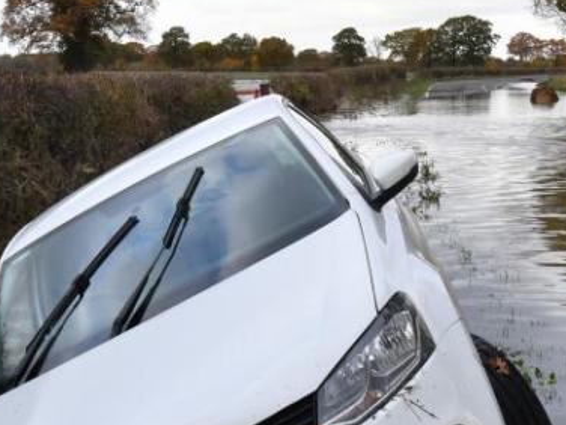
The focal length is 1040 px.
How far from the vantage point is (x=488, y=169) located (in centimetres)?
1898

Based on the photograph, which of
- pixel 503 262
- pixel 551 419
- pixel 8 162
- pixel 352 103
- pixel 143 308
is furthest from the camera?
pixel 352 103

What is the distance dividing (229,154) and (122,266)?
828 millimetres

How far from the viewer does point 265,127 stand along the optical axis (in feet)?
16.3

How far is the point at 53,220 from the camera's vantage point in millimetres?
4971

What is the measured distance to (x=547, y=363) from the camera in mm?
6116

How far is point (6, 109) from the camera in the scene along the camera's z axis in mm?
13392

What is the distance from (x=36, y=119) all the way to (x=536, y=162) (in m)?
9.98

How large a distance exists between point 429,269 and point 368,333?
896 millimetres

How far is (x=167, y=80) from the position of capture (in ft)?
78.7

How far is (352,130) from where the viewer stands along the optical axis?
32162mm

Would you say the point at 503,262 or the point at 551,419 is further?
the point at 503,262

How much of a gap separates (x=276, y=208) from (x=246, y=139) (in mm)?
670

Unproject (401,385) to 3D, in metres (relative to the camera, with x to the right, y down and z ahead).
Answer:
(0.39, 0.58, 3.45)

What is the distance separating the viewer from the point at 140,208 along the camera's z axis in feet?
15.1

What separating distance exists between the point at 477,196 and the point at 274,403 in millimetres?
11863

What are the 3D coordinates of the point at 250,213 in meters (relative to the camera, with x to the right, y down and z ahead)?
(-0.13, 0.00, 4.30)

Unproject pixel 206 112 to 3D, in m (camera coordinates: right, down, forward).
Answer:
(-1.90, -2.50, 26.07)

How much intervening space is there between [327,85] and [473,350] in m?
45.8

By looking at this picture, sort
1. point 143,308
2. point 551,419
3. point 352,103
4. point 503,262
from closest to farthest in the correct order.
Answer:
point 143,308 → point 551,419 → point 503,262 → point 352,103

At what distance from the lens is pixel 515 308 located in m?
7.61

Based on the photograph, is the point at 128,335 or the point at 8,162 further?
the point at 8,162

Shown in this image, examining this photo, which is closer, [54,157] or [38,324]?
[38,324]
